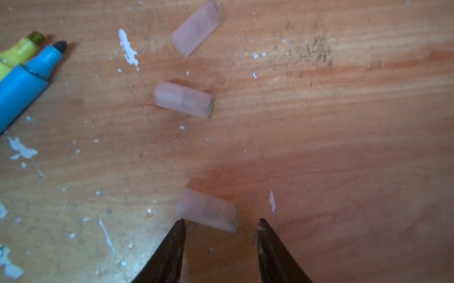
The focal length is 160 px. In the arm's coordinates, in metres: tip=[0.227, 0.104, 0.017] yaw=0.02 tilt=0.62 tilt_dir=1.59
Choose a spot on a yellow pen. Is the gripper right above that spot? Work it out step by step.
Yellow pen: pixel (33, 39)
Going straight down, the gripper lands at: (220, 223)
Error right in the image ~ -0.119 m
Error up in the image ~ 0.108 m
Image right, in the arm's axes = (cos(yaw), sin(yaw)) = (cos(0.02), sin(0.02)) = (1.000, 0.020)
Image up, in the arm's axes = (-sin(yaw), cos(yaw)) = (-0.020, 1.000)
Move = error right * image right + error up * image up = -0.119 * (1.000, 0.020) + 0.108 * (-0.020, 1.000) = (-0.121, 0.106) m
Target = tip + move = (0.227, 0.104) + (-0.121, 0.106) = (0.106, 0.210) m
Distance to move = sqrt((-0.121)**2 + 0.106**2) = 0.161 m
Lined up (within 0.02 m)? 0.161 >= 0.02, so no
